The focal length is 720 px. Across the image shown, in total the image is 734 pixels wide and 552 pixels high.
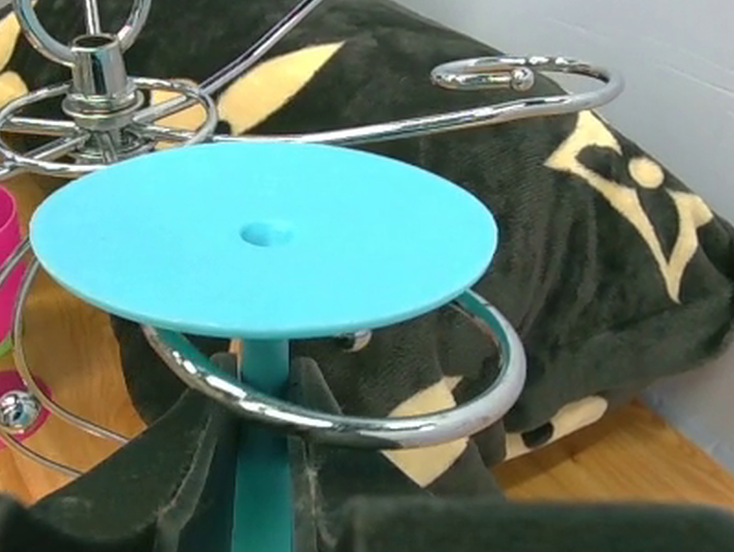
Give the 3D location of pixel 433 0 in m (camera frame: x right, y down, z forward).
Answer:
(0.060, -0.252, 0.663)

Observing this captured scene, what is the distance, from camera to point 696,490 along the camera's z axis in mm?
523

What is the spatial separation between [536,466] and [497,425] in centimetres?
15.5

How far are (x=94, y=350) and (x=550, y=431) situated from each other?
34.5 centimetres

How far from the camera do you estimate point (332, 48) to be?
429 millimetres

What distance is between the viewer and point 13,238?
1.318ft

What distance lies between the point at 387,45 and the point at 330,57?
0.126 ft

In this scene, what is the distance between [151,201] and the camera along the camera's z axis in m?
0.121

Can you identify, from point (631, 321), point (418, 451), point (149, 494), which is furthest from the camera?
point (631, 321)

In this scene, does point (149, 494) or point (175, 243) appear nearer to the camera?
point (149, 494)

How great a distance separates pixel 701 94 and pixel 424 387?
30.6cm

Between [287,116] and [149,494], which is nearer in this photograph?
[149,494]

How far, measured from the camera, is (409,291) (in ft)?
0.333

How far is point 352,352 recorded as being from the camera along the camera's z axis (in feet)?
1.080

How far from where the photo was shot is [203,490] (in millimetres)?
84

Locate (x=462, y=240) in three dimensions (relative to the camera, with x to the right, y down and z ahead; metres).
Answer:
(0.015, -0.006, 0.115)

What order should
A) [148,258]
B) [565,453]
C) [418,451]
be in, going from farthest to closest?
[565,453] > [418,451] > [148,258]

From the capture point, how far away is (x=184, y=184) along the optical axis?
0.419 ft

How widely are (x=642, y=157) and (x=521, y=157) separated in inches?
4.13

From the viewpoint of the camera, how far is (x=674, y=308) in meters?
0.454

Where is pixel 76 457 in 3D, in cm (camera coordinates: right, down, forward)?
(-19.8, 12.4, 46.9)

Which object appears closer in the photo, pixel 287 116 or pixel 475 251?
pixel 475 251

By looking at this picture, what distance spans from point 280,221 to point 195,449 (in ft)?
0.139
